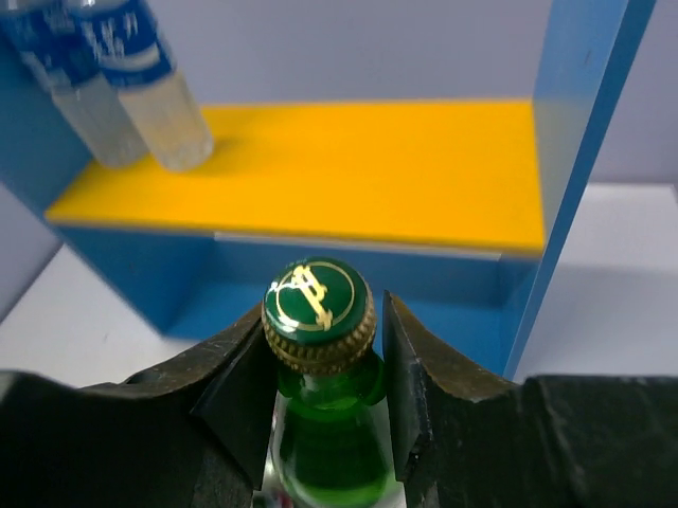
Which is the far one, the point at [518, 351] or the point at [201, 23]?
the point at [201, 23]
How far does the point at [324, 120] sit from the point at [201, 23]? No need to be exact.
around 334 millimetres
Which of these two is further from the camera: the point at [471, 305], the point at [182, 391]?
the point at [471, 305]
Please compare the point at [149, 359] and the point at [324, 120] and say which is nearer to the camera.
the point at [324, 120]
